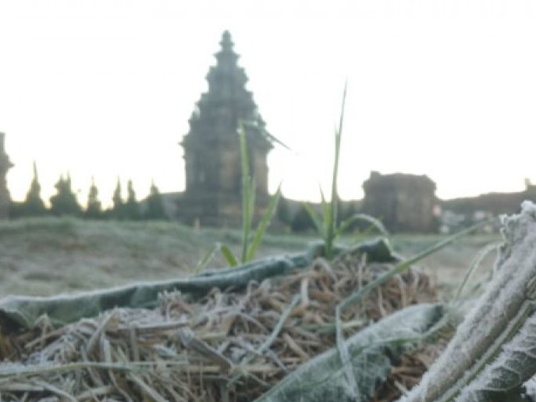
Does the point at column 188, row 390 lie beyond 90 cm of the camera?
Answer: no
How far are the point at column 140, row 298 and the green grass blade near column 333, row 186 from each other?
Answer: approximately 11.3 cm
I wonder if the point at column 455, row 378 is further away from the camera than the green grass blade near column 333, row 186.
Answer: no
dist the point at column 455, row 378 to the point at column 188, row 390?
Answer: approximately 14.0 cm
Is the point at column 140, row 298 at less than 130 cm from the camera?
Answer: yes
